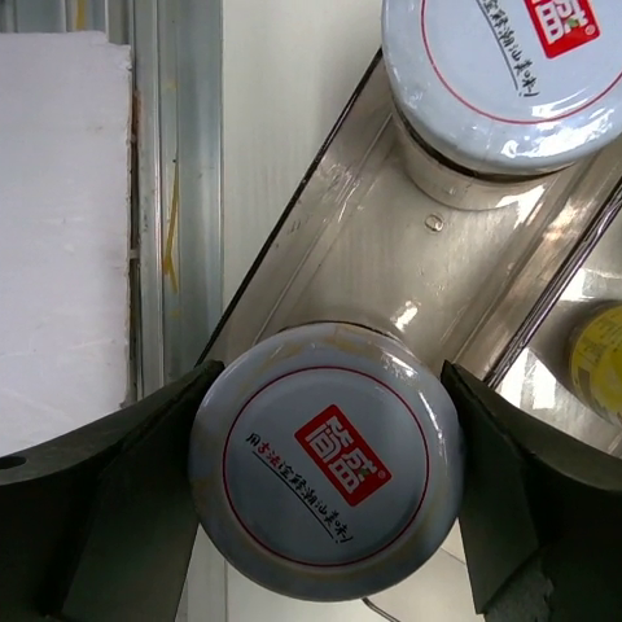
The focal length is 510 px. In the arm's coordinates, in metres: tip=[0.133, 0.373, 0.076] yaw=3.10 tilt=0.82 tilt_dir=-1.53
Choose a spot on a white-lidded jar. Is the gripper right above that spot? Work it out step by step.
White-lidded jar: pixel (325, 477)
Where the gripper would land: (332, 375)
Gap right in the picture: about 0.005 m
Gap up in the picture: about -0.013 m
Picture right, in the arm's axes = (cos(yaw), sin(yaw)) = (cos(3.10), sin(3.10)) = (-0.999, 0.042)
Picture up, in the arm's axes = (-sin(yaw), cos(yaw)) = (-0.042, -0.999)
Move = gap right * picture right + gap up * picture up = 0.005 * (-0.999, 0.042) + (-0.013) * (-0.042, -0.999) = (-0.004, 0.013) m
Target = tip + move = (0.133, 0.373) + (-0.004, 0.013) = (0.129, 0.386) m
Distance to move = sqrt((-0.004)^2 + 0.013^2) = 0.014 m
Lined up (within 0.02 m)? 0.014 < 0.02, so yes
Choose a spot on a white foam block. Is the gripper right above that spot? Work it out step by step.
White foam block: pixel (30, 233)
Where the gripper would land: (332, 375)
Gap right in the picture: about -0.139 m
Gap up in the picture: about 0.047 m
Picture right, in the arm's axes = (cos(yaw), sin(yaw)) = (cos(3.10), sin(3.10)) = (-0.999, 0.042)
Picture up, in the arm's axes = (-sin(yaw), cos(yaw)) = (-0.042, -0.999)
Move = gap right * picture right + gap up * picture up = -0.139 * (-0.999, 0.042) + 0.047 * (-0.042, -0.999) = (0.137, -0.053) m
Target = tip + move = (0.133, 0.373) + (0.137, -0.053) = (0.270, 0.320) m
Distance to move = sqrt(0.137^2 + (-0.053)^2) = 0.147 m
Lined up (within 0.02 m)? 0.147 >= 0.02, so no
